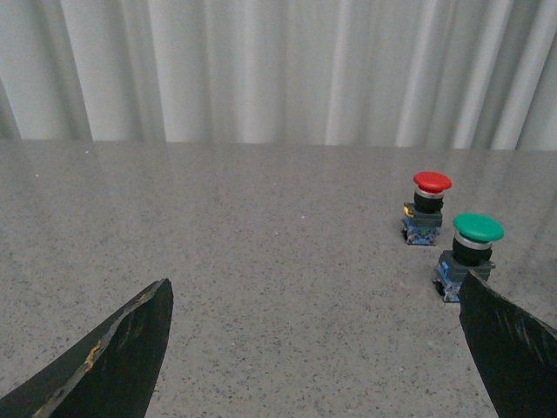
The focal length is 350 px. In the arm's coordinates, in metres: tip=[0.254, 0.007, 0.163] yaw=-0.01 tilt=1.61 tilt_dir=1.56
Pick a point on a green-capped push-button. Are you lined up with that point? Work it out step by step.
Green-capped push-button: at (470, 248)
Going straight down, the gripper lands: below the picture
Error right in the picture ≈ 0.151 m
Error up in the picture ≈ 0.157 m
Picture right, in the arm's axes = (cos(yaw), sin(yaw)) = (cos(-0.01), sin(-0.01)) = (1.000, -0.010)
Picture up, in the arm's axes = (-sin(yaw), cos(yaw)) = (0.010, 1.000)
Move = error right * picture right + error up * picture up = 0.151 * (1.000, -0.010) + 0.157 * (0.010, 1.000) = (0.153, 0.155) m
New position = tip + move = (0.254, 0.007) + (0.153, 0.155) = (0.407, 0.162) m
Distance to move = sqrt(0.153^2 + 0.155^2) = 0.218 m
Lined up (within 0.02 m)? 0.218 >= 0.02, so no
